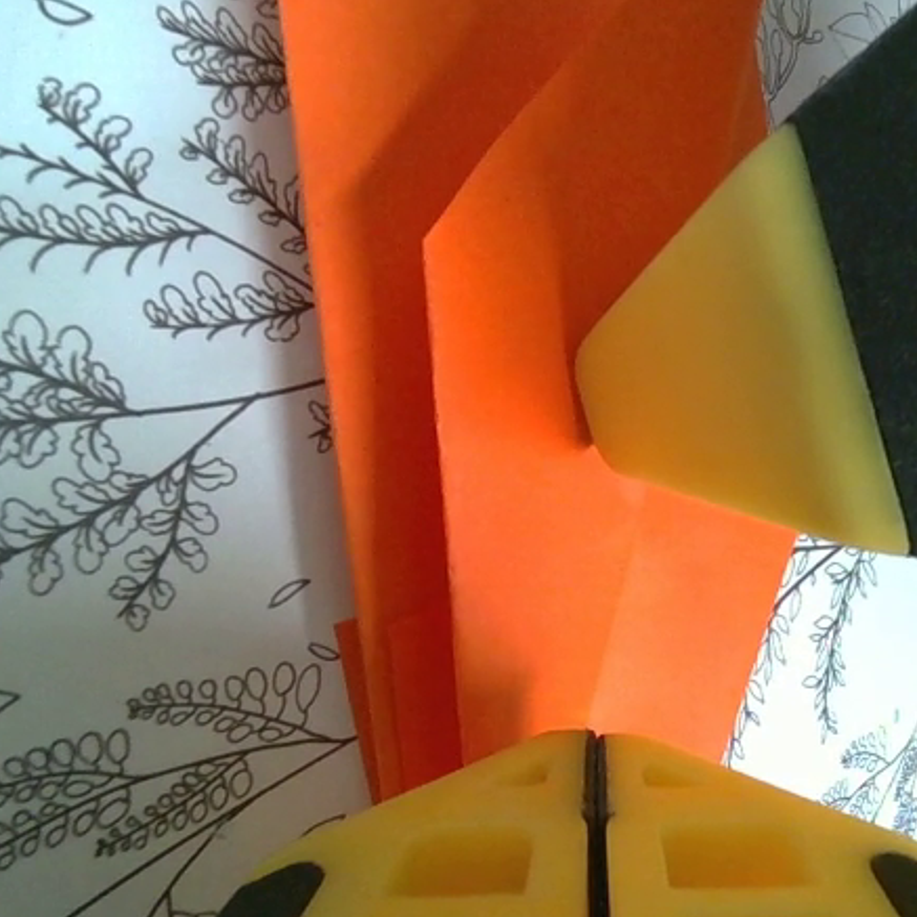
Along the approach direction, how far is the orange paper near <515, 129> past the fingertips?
Approximately 3.3 centimeters
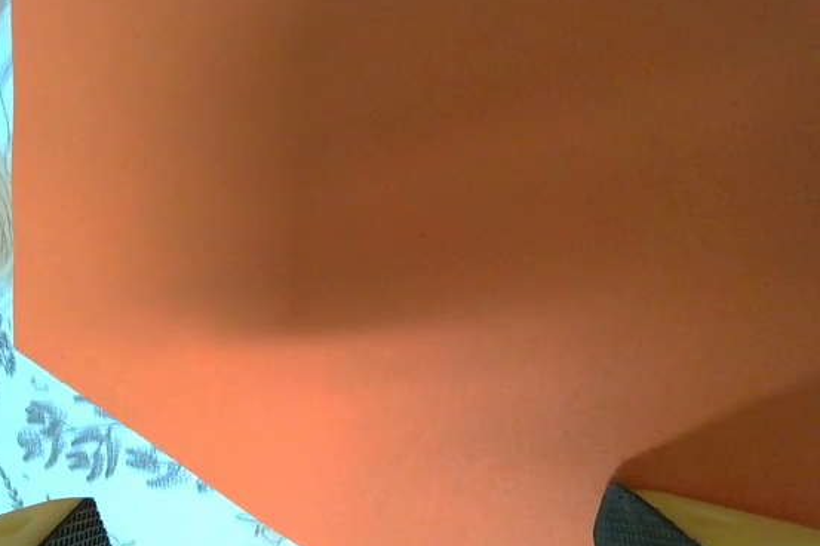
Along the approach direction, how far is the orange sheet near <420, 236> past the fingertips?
Approximately 2.0 centimeters
